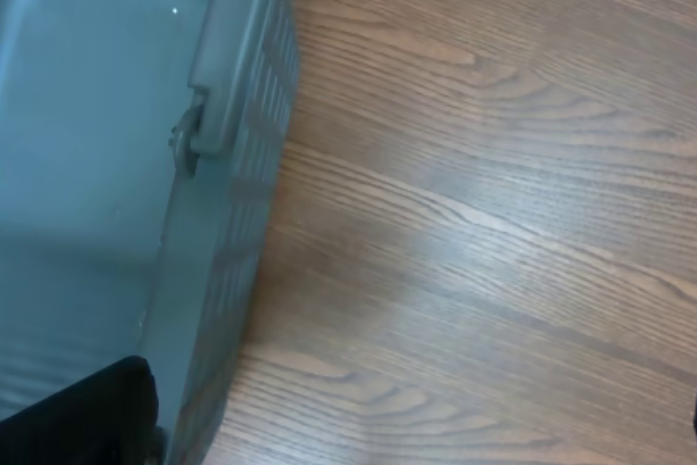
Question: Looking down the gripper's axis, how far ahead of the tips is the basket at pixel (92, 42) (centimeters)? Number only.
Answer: 34.9

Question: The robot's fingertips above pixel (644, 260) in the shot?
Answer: no

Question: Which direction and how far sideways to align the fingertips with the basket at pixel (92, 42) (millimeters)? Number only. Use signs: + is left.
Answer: 258

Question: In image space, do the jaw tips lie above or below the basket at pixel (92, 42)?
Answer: below

